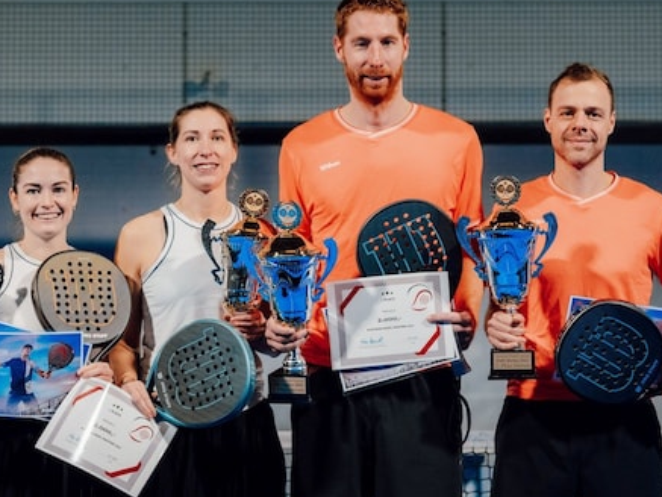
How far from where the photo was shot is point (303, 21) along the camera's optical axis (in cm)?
856

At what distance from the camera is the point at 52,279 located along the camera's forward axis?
125 inches

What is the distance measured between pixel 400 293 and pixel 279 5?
19.1 ft

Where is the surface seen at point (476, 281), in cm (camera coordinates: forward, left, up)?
(315, -42, -9)

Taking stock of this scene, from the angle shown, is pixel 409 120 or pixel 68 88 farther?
pixel 68 88

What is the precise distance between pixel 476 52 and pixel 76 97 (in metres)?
3.13

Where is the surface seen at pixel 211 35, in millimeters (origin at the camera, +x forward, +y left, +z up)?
(8480, 930, 1655)

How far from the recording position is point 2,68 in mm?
8451

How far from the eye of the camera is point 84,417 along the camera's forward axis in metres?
3.09

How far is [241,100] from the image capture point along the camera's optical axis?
841 centimetres

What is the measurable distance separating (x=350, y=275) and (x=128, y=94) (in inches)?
226

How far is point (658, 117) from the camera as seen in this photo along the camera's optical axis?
8443 mm

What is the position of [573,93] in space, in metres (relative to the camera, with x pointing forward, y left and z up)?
(3.31, -0.73, 0.47)

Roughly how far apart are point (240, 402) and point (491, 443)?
103 inches

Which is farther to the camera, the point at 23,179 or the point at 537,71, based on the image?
the point at 537,71

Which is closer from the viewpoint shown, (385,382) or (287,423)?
(385,382)

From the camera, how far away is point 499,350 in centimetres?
296

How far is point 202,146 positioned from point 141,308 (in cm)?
55

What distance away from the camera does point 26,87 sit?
8468mm

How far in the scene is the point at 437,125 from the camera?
126 inches

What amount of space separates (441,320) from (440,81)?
225 inches
